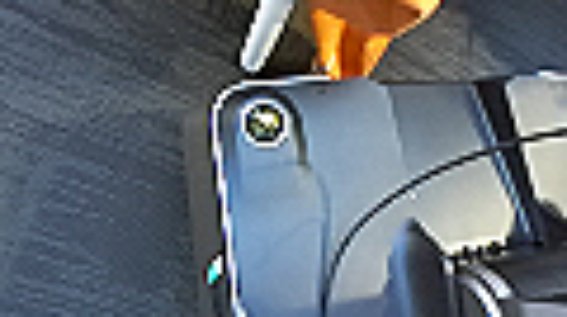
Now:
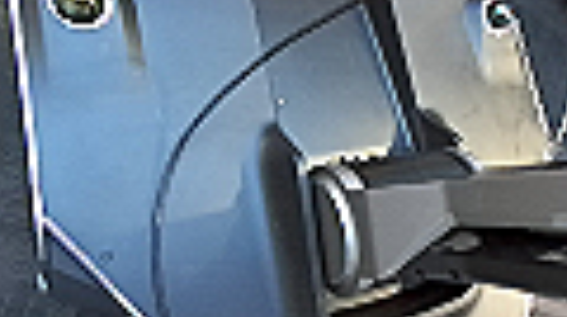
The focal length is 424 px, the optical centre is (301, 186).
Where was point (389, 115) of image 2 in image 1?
[508, 205]
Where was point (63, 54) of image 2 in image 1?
[253, 171]
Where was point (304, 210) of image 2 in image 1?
[449, 304]
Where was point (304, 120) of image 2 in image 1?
[434, 212]
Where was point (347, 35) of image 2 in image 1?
[467, 129]
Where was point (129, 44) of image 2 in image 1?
[298, 152]
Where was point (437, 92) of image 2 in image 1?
[552, 182]
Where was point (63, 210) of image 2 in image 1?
[257, 300]
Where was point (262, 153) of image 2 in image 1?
[406, 248]
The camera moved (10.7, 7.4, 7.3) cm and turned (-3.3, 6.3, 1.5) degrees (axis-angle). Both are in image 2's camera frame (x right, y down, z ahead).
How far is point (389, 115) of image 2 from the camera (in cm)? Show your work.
In image 1: (508, 205)
Lens distortion: small
Without the rotation = (508, 205) rotated by (3.3, -6.3, -1.5) degrees = (453, 176)
Parallax in x = 453 − 389 = 64 px
Pixels from centre = 453 − 301 = 152 px
Depth = (focal length × move right − pixels from centre × move ahead) / parallax = (424 × 10.7 − 152 × 7.3) / 64 = (4536.8 − 1109.6) / 64 = 3427.2 / 64 = 53.5 cm
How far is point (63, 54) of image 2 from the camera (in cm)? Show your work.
In image 1: (253, 171)
Lens distortion: small
Without the rotation = (253, 171) rotated by (3.3, -6.3, -1.5) degrees = (204, 148)
Parallax in x = 204 − 63 = 141 px
Pixels from centre = 204 − 301 = -97 px
Depth = (focal length × move right − pixels from centre × move ahead) / parallax = (424 × 10.7 − (-97) × 7.3) / 141 = (4536.8 − (-708.1)) / 141 = 5244.9 / 141 = 37.2 cm
